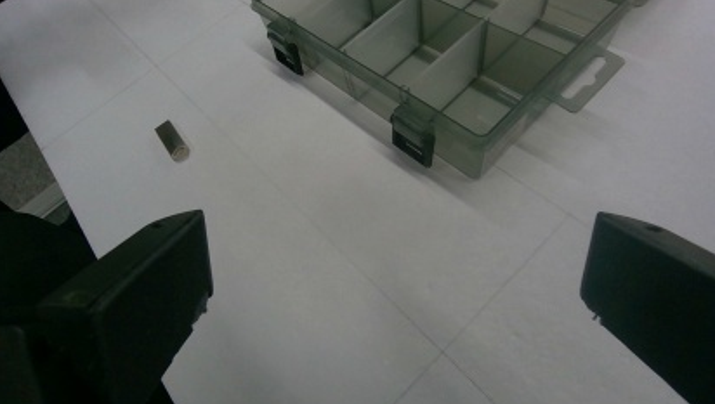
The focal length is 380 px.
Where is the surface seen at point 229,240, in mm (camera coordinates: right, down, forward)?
(-73, 22, 216)

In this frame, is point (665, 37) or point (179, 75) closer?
point (665, 37)

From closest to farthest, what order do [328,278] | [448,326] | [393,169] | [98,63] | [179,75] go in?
[448,326]
[328,278]
[393,169]
[179,75]
[98,63]

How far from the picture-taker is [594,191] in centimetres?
18.8

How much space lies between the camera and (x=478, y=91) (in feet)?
0.750

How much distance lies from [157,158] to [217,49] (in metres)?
0.105

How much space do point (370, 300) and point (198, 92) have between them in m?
0.204

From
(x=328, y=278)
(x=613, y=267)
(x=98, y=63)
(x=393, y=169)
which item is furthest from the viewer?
(x=98, y=63)

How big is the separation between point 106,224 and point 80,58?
0.188m

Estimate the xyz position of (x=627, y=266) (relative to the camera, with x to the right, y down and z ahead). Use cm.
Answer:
(5.6, 1.3, 7.7)

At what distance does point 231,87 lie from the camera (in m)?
0.276

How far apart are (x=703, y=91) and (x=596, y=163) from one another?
75mm

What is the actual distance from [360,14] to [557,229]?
0.193 m

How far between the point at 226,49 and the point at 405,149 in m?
0.181

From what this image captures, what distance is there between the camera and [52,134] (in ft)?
0.956

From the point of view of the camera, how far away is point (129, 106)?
11.39 inches

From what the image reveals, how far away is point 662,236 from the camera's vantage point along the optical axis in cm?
7.4

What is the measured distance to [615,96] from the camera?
211mm

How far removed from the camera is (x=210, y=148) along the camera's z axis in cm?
25.3

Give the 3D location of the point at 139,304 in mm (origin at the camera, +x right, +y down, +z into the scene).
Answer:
(-37, 17, 63)

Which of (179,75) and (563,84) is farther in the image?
(179,75)

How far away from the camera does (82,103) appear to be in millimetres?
303
